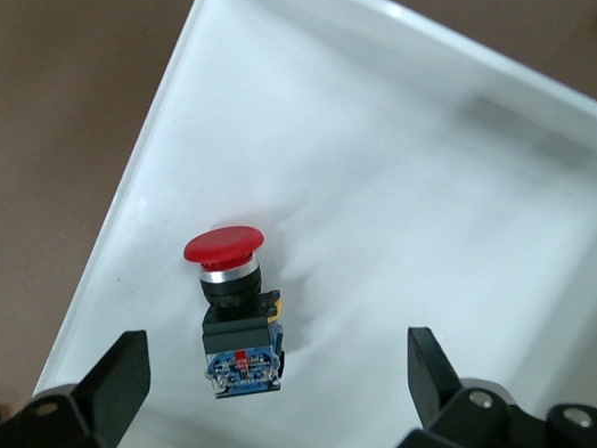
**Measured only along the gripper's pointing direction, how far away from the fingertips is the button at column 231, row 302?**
approximately 4.6 centimetres

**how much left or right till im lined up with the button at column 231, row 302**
2.4 centimetres left

